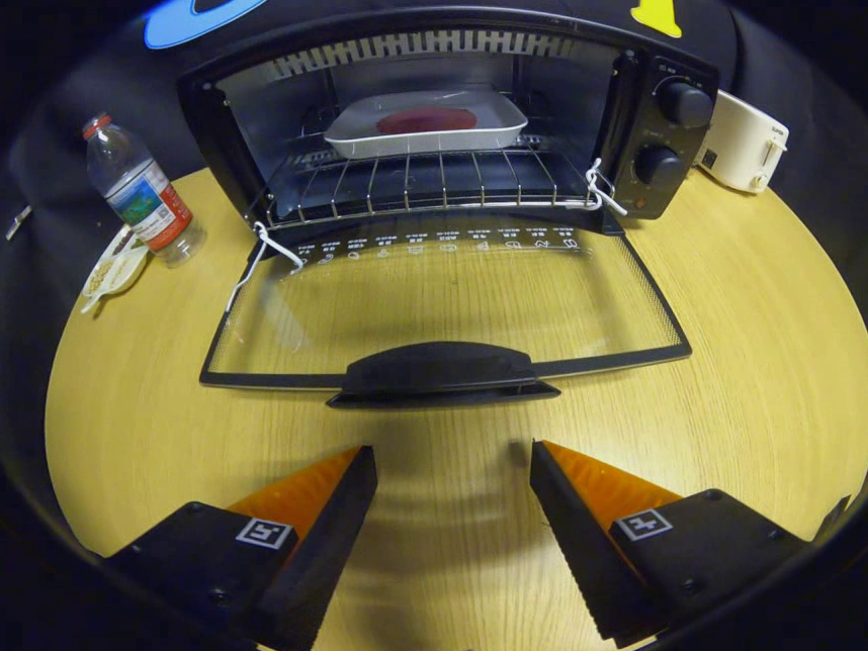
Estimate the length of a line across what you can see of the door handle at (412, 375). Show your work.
True span ≈ 8.9 cm
Opposite edges: (341, 378), (536, 370)
Apparent span = √((536 − 341)² + (378 − 370)²) = 195 px
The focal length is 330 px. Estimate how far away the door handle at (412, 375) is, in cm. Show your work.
Distance = focal length × true span ÷ apparent span = 330 × 8.9 ÷ 195 = 15.1 cm
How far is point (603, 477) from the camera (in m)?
0.10
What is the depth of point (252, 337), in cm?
20.1
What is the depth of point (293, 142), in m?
0.24
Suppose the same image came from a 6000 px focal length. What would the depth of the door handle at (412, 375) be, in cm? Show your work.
Distance = focal length × true span ÷ apparent span = 6000 × 8.9 ÷ 195 = 273.8 cm
